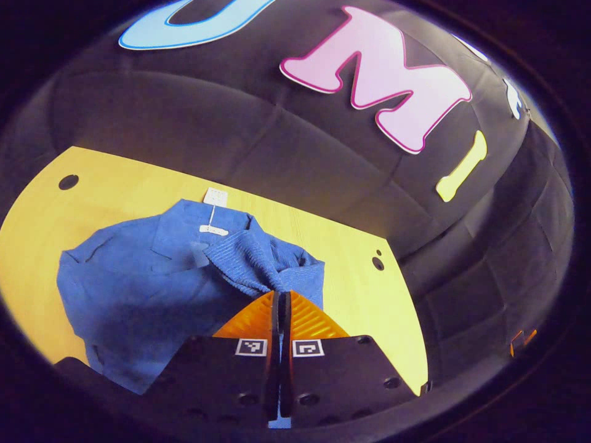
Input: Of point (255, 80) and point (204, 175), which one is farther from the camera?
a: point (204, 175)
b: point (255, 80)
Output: a
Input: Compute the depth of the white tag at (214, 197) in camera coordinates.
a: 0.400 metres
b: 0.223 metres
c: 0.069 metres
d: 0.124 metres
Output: a
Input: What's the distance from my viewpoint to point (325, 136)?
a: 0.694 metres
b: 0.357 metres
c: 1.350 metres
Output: b
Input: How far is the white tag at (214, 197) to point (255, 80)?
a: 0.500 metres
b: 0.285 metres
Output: b
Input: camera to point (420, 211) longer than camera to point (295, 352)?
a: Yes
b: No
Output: a
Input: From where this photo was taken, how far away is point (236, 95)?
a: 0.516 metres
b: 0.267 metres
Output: b
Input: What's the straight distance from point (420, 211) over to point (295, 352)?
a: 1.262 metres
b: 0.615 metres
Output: b
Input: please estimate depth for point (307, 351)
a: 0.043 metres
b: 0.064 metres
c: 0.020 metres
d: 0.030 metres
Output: b
